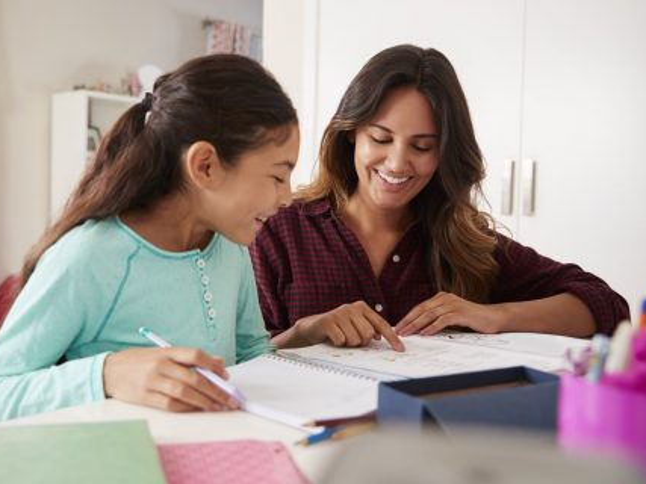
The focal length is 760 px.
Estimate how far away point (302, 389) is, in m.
0.869
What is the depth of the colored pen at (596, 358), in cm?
45.7
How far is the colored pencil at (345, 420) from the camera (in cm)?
71.8
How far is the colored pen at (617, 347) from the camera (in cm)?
42.9
